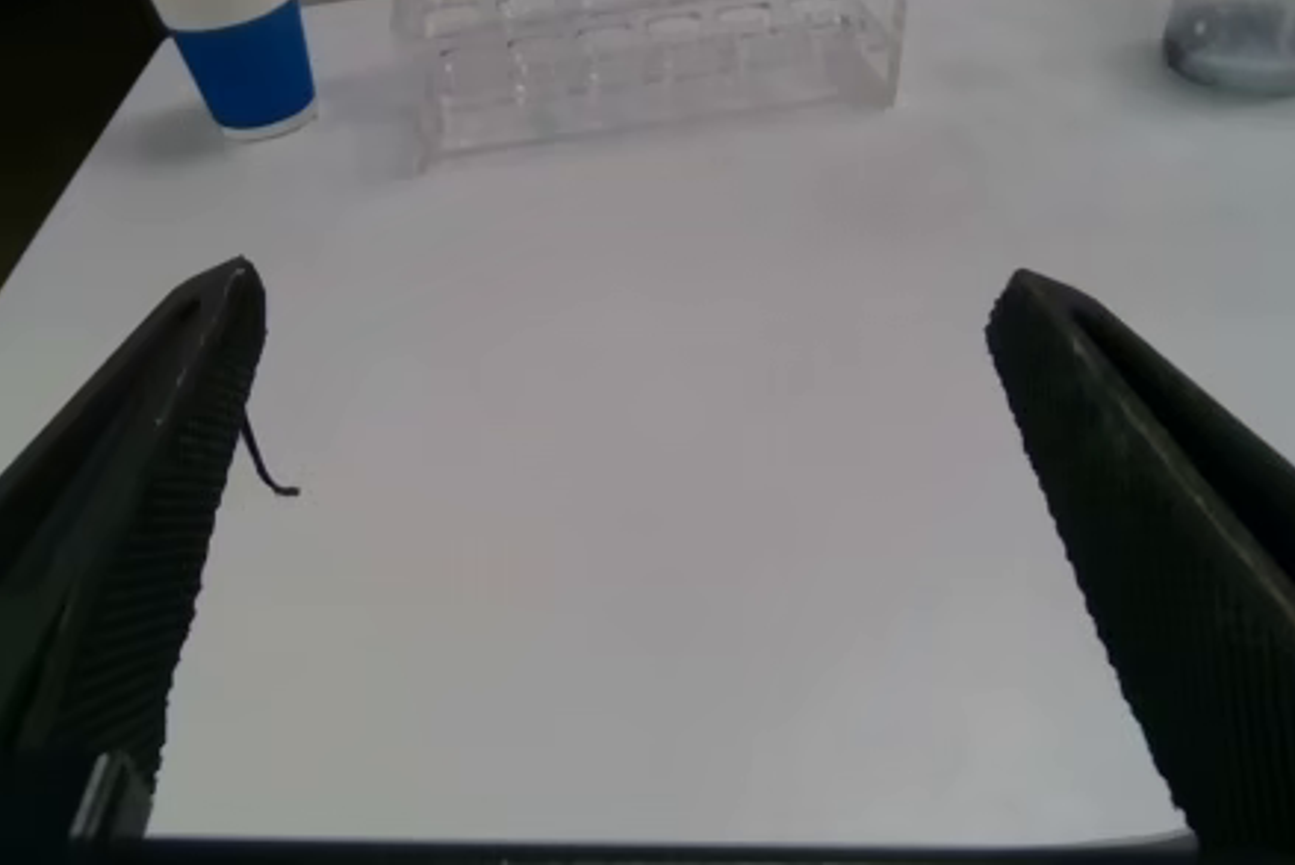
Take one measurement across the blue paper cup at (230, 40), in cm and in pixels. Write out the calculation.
True span ≈ 6.2 cm
Endpoints: (181, 53), (299, 23)
Span in pixels = √((299 − 181)² + (53 − 23)²) = 122 px
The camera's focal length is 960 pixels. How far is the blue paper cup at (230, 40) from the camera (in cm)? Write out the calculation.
Distance from the camera = focal length × true span / span in pixels = 960 × 6.2 / 122 = 48.8 cm
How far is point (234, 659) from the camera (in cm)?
28.4
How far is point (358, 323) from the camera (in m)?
0.39
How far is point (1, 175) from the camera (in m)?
2.27
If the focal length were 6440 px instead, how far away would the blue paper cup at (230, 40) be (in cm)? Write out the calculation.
Distance from the camera = focal length × true span / span in pixels = 6440 × 6.2 / 122 = 327.3 cm
